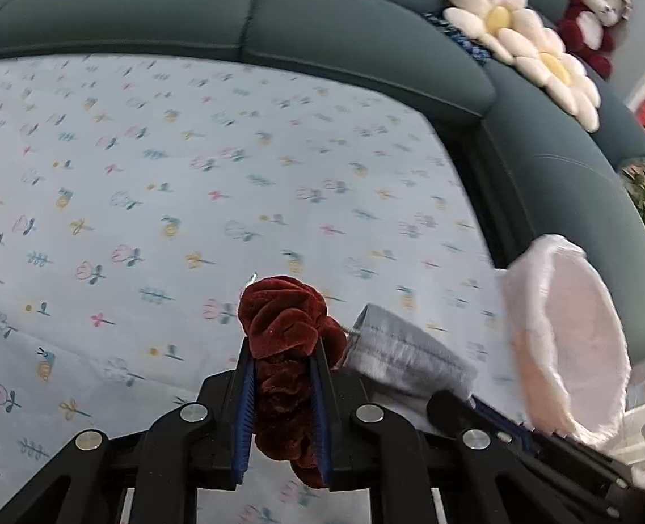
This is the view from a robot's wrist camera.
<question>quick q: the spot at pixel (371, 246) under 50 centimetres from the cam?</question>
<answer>Yep.</answer>
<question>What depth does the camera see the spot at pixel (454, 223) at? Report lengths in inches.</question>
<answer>Somewhere near 13.9 inches.</answer>
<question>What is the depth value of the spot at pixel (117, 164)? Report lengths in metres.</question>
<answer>About 0.254 metres from the camera.</answer>
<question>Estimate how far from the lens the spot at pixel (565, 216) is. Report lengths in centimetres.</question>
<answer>Estimated at 62.3 centimetres.</answer>
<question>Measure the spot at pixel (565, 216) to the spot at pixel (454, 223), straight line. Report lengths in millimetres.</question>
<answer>About 479 millimetres.</answer>
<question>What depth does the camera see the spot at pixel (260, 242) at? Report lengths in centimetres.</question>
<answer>It's about 26.3 centimetres away.</answer>
